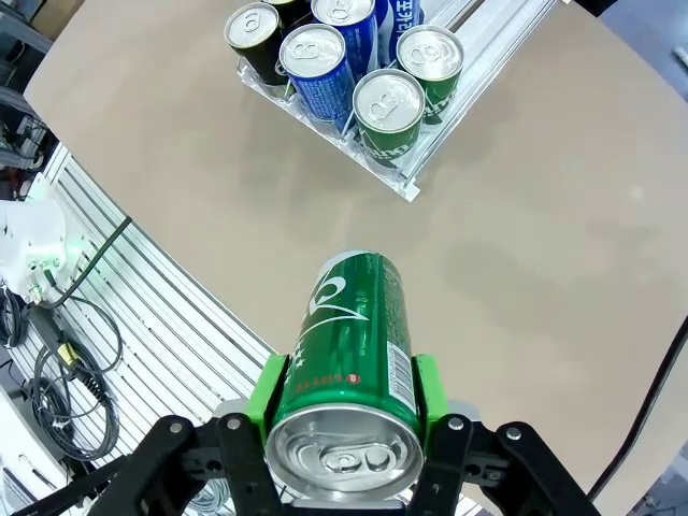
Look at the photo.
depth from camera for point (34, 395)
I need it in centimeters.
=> approx. 58.3 centimeters
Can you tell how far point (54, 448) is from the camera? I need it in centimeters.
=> approx. 62.4 centimeters
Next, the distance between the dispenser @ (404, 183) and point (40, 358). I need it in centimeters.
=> approx. 75.9 centimeters
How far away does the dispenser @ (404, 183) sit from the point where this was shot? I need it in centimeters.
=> approx. 38.5 centimeters
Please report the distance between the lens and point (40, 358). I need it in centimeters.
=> approx. 60.0 centimeters
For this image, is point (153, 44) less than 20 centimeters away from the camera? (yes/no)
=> no
